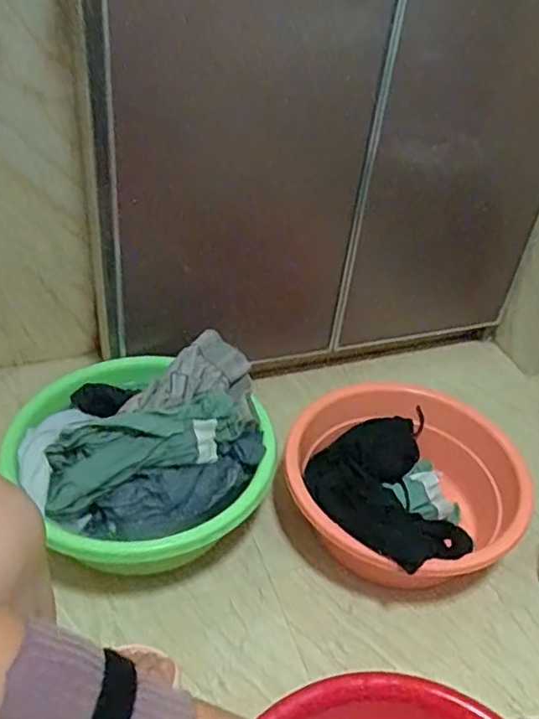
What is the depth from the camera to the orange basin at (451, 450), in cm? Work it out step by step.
Edge pixels: (286, 486), (533, 486)
Real size parallel to the image plane ≈ 36.1 cm
Apparent size = 533 − 286 = 247 px
Focal length ≈ 640 px
Distance from the camera = focal length × real size ÷ apparent size = 640 × 36.1 ÷ 247 = 93.5 cm
